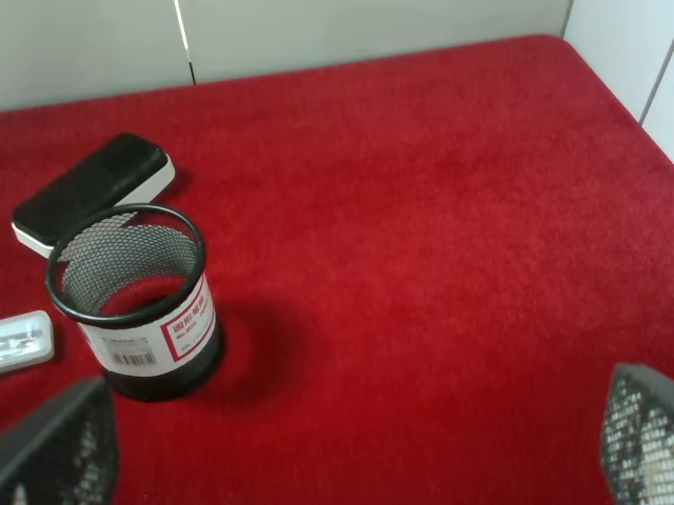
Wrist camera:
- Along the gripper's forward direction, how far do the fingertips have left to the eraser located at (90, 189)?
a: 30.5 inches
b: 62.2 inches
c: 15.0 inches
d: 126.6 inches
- c: 15.0 inches
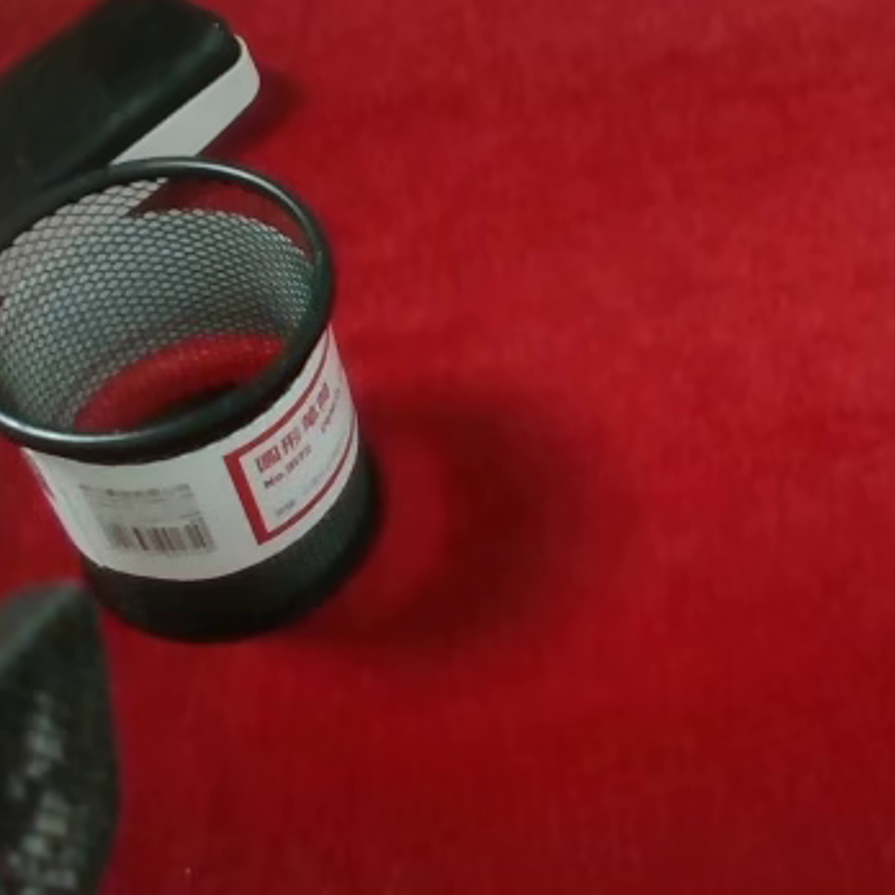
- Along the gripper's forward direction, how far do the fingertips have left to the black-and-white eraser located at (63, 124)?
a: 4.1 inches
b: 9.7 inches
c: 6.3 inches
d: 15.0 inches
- d: 15.0 inches
